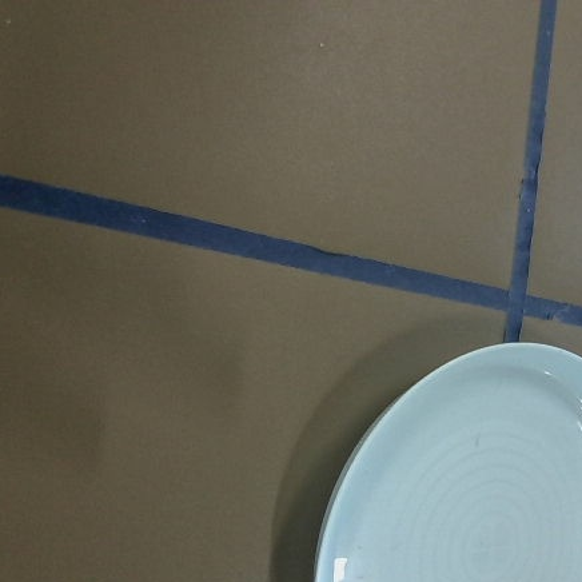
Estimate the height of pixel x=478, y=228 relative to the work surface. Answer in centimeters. 0
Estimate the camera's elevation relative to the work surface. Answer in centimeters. 22
